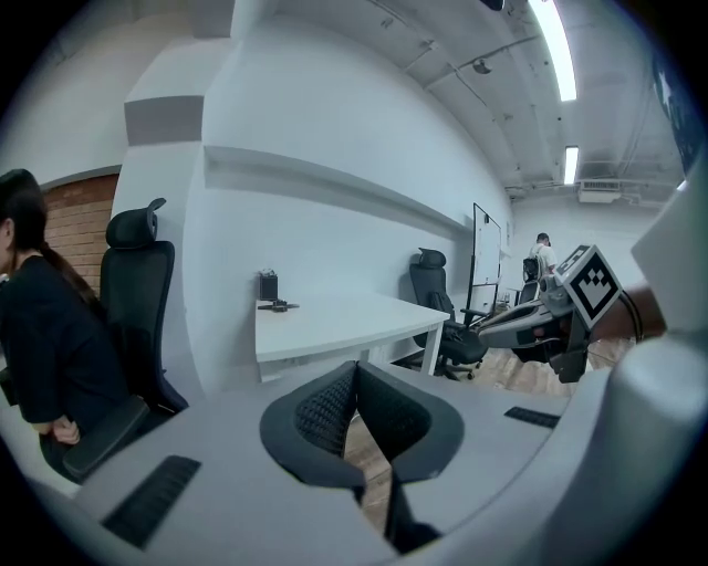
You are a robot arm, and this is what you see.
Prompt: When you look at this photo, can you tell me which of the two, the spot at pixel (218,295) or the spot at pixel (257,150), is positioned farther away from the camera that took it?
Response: the spot at pixel (218,295)

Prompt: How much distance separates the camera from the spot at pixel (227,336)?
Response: around 81.8 centimeters

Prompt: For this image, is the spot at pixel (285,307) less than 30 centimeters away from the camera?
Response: no

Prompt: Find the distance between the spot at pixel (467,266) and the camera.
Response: around 234.0 centimeters

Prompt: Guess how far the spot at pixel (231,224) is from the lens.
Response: around 78.3 centimeters

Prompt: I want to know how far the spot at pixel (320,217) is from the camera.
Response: around 106.0 centimeters

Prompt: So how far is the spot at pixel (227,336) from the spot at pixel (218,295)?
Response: around 24.8 centimeters

